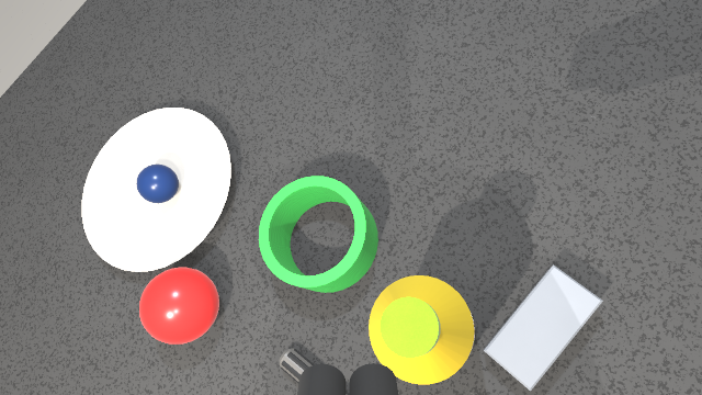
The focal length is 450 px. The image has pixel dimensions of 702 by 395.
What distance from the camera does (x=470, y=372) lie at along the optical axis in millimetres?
354

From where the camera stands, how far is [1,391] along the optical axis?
464 millimetres

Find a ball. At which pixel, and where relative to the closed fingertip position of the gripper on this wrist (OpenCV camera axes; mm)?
(179,305), offset (-140, 32, 238)

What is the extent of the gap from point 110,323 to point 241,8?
37.5cm

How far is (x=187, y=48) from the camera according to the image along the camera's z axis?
0.532 metres

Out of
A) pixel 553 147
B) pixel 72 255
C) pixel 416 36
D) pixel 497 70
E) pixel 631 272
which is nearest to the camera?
pixel 631 272

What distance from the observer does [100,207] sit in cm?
48.0

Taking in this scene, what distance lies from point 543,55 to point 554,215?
15.2 cm

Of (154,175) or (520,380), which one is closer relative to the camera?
(520,380)

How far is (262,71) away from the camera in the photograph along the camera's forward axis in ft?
1.616

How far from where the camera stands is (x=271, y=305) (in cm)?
41.3

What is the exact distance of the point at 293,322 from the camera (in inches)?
15.87

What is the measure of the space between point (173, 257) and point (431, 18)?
34.9cm

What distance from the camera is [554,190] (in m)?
0.376

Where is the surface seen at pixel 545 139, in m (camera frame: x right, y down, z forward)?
(0.169, -0.050, 0.390)

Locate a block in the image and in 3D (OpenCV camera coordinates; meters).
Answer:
(542, 326), at (0.138, 0.093, 0.324)

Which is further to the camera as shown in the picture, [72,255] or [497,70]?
[72,255]

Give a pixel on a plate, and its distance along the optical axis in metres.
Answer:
[172, 221], 0.463 metres

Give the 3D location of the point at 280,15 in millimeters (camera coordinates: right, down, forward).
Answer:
(-80, -206, 509)

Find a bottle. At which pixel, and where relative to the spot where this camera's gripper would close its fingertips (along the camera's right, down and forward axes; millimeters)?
(421, 329), offset (37, 10, 96)

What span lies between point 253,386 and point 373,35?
1.182 ft
